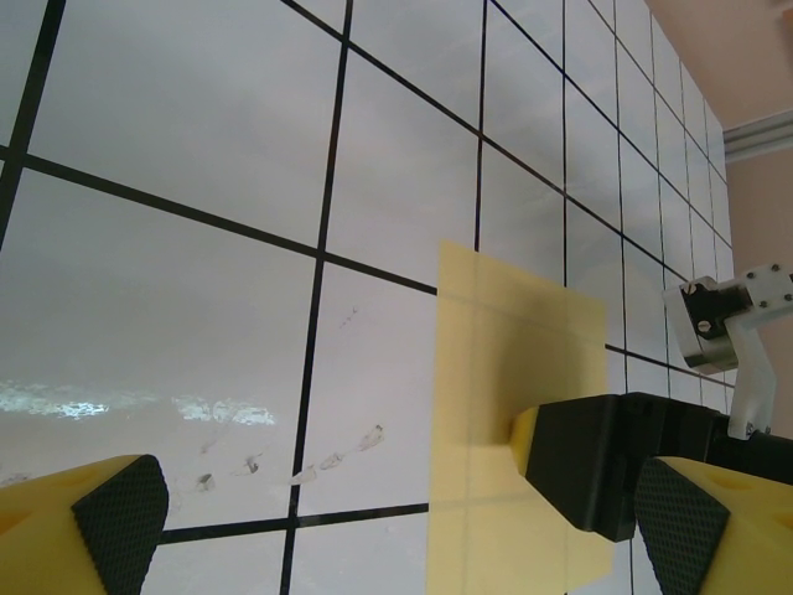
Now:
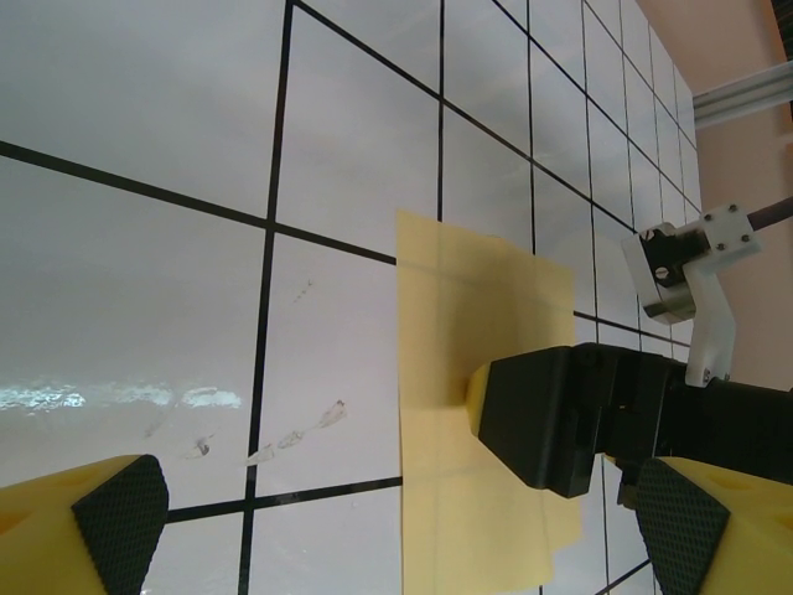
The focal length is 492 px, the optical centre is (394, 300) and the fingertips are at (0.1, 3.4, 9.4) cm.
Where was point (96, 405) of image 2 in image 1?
[158, 421]
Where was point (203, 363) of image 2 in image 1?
[255, 385]
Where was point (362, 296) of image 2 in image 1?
[404, 325]
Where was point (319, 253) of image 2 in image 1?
[364, 282]
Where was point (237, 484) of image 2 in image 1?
[281, 502]
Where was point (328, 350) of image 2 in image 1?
[370, 375]
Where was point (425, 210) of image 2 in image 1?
[465, 240]
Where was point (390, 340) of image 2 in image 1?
[428, 368]
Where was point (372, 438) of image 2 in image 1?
[405, 463]
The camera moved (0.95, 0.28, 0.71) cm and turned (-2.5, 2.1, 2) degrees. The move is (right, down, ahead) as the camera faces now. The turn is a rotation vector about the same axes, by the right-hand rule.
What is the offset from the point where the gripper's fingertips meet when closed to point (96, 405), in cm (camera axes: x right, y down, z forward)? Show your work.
In image 1: (158, 421)
Lens distortion: small
Corrected for the turn = (158, 421) rotated by (2.5, -2.1, -2) degrees = (142, 409)
Disparity in x = 142 − 96 = 46 px
Pixels from centre = 142 − 394 = -252 px
Depth = (focal length × move right − pixels from centre × move ahead) / disparity = (492 × 0.95 − (-252) × 0.71) / 46 = (467.4 − (-178.92)) / 46 = 646.32 / 46 = 14.1 cm
Right of the camera = (x − centre x) × depth / focal length = (96 − 394) × 14.1 / 492 = -8.5 cm
Down from the camera = (y − centre y) × depth / focal length = (405 − 300) × 14.1 / 492 = 3.0 cm
From the fingertips = (right, down, depth) − fingertips = (-8.5, 3.0, 14.1) − (0.1, 3.4, 9.4) = (-8.6, -0.4, 4.7) cm
Is that point where the fingertips would close? no
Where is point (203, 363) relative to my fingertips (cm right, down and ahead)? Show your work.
In image 1: (255, 385)
Lens distortion: small
Corrected for the turn = (255, 385) rotated by (2.5, -2.1, -2) degrees = (239, 369)
Disparity in x = 239 − 203 = 36 px
Pixels from centre = 239 − 394 = -155 px
Depth = (focal length × move right − pixels from centre × move ahead) / disparity = (492 × 0.95 − (-155) × 0.71) / 36 = (467.4 − (-110.05)) / 36 = 577.45 / 36 = 16.0 cm
Right of the camera = (x − centre x) × depth / focal length = (203 − 394) × 16.0 / 492 = -6.2 cm
Down from the camera = (y − centre y) × depth / focal length = (363 − 300) × 16.0 / 492 = 2.0 cm
From the fingertips = (right, down, depth) − fingertips = (-6.2, 2.0, 16.0) − (0.1, 3.4, 9.4) = (-6.3, -1.4, 6.6) cm
Is that point where the fingertips would close? no
